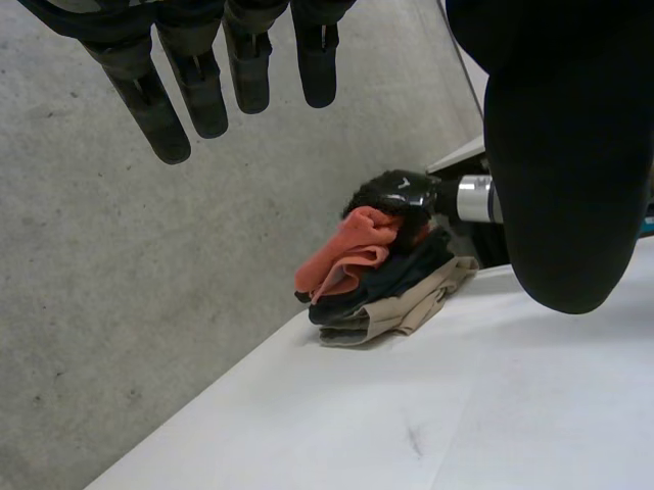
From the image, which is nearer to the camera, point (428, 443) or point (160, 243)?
point (428, 443)

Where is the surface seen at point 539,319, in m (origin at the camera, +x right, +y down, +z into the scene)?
(0.256, 0.086, 0.484)

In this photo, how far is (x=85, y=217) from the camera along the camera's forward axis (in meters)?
0.687

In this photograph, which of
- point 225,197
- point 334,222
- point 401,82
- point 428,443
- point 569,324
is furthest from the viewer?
point 401,82

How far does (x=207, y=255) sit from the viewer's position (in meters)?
0.850

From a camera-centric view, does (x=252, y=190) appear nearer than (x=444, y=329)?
No

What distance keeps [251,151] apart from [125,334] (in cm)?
53.3

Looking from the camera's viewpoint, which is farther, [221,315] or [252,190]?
[252,190]

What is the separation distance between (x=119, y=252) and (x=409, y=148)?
1263mm

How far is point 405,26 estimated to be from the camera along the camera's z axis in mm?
1958

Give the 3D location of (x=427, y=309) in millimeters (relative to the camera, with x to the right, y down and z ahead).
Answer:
(152, 94, 613)

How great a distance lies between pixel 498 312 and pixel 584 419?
0.233 meters

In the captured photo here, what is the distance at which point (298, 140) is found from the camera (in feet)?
3.795

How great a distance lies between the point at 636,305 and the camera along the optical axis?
42.4 centimetres

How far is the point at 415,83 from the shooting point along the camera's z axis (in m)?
1.886

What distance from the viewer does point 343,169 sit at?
1285 millimetres

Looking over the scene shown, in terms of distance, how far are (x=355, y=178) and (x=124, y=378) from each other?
897mm

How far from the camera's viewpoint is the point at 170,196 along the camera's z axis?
81.5 cm

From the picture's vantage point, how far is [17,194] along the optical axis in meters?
0.622

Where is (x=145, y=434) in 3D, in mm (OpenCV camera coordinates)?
(-310, 317, 677)

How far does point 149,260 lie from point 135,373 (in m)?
0.203

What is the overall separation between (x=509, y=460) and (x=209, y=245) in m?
0.698

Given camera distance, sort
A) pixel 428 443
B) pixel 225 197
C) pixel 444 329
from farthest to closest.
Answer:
pixel 225 197 → pixel 444 329 → pixel 428 443
